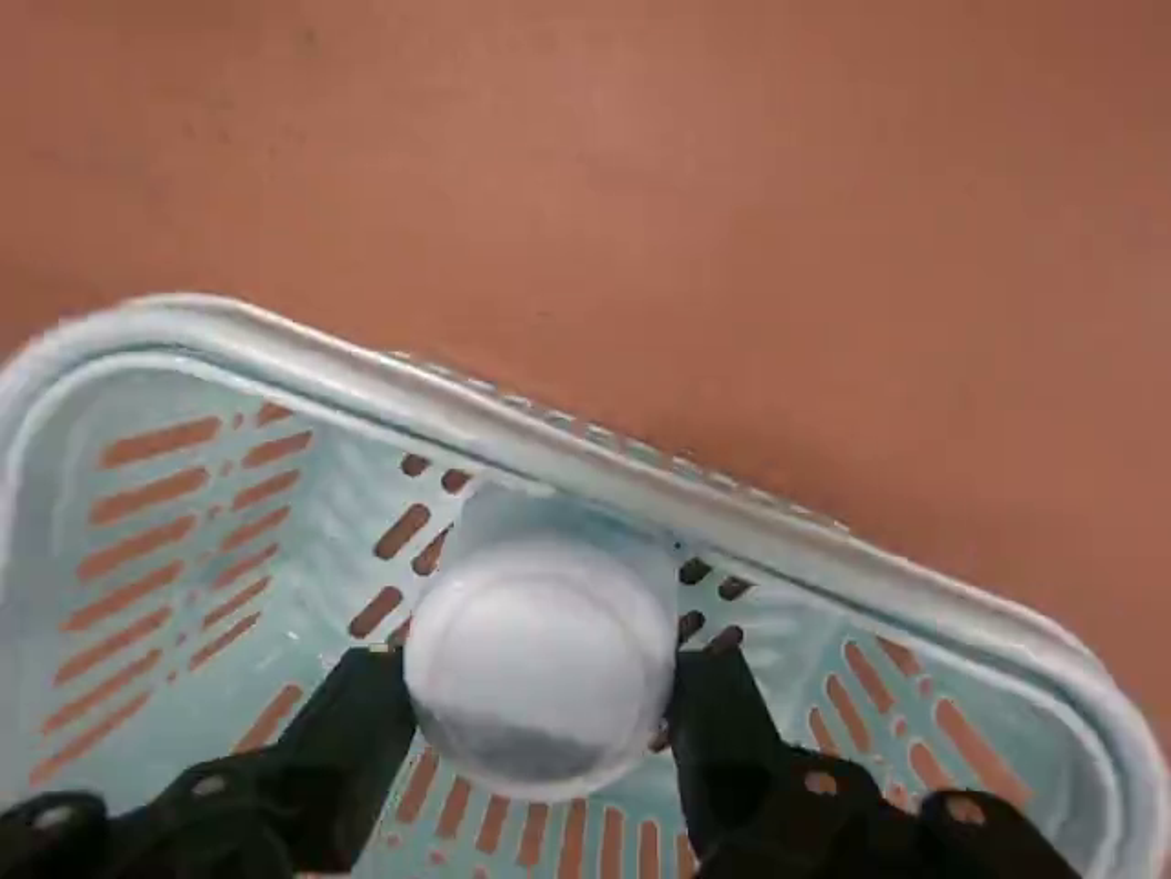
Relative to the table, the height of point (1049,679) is 5.9in.
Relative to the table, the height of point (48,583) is 5.4in.
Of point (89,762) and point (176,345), point (89,762) is lower.
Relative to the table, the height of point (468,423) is 5.9in.
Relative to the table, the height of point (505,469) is 5.9in.
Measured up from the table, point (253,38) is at 0.0in.
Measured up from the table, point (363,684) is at 7.1in.
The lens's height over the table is 11.4in.
